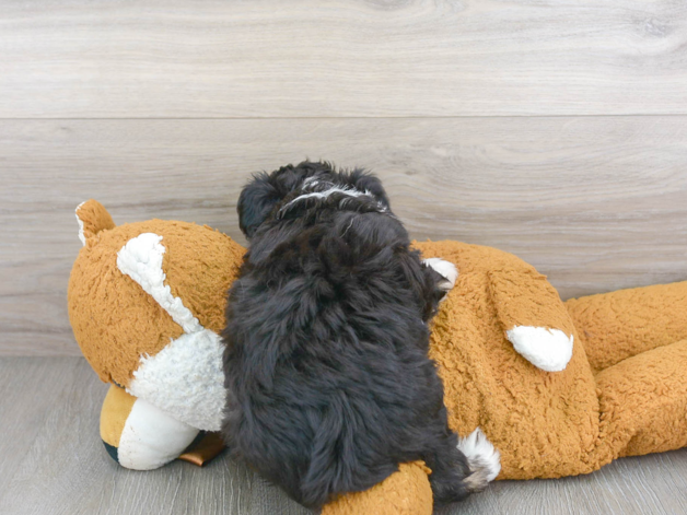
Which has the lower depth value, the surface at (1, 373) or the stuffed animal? The stuffed animal, it seems.
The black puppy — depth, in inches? I'd estimate 25.8 inches.
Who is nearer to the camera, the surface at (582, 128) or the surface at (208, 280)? The surface at (208, 280) sits closer.
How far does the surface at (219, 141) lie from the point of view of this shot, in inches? 35.4 inches from the camera.
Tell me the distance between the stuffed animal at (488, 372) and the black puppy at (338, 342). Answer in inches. My estimate is 6.5 inches.
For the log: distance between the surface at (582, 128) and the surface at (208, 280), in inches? I'd say 17.5 inches.
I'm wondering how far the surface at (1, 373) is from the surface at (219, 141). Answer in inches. Around 15.7 inches.
